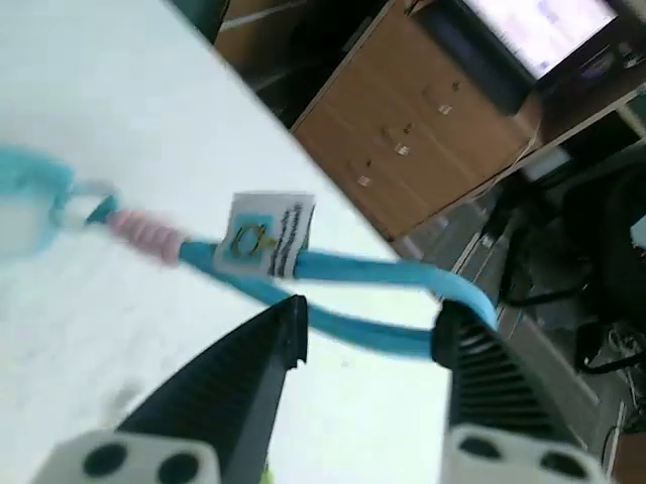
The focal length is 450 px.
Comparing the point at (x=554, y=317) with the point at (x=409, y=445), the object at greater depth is the point at (x=554, y=317).
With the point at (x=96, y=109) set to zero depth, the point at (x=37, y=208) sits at -6.9 cm.
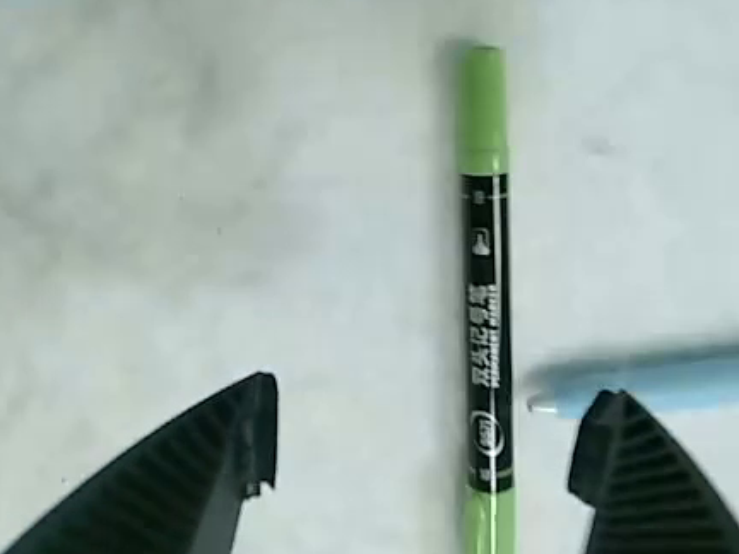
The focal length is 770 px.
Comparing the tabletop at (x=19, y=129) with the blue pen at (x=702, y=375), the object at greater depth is the blue pen.
